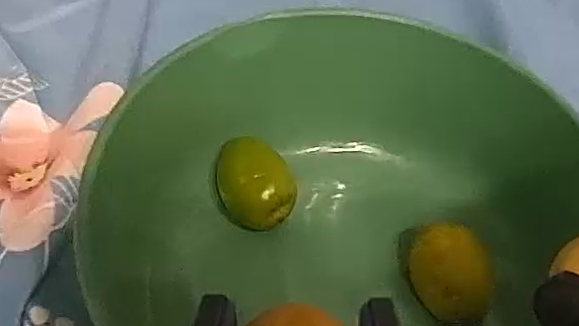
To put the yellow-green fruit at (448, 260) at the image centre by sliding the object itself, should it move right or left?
Left
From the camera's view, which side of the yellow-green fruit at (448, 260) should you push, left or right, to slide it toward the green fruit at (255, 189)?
Right
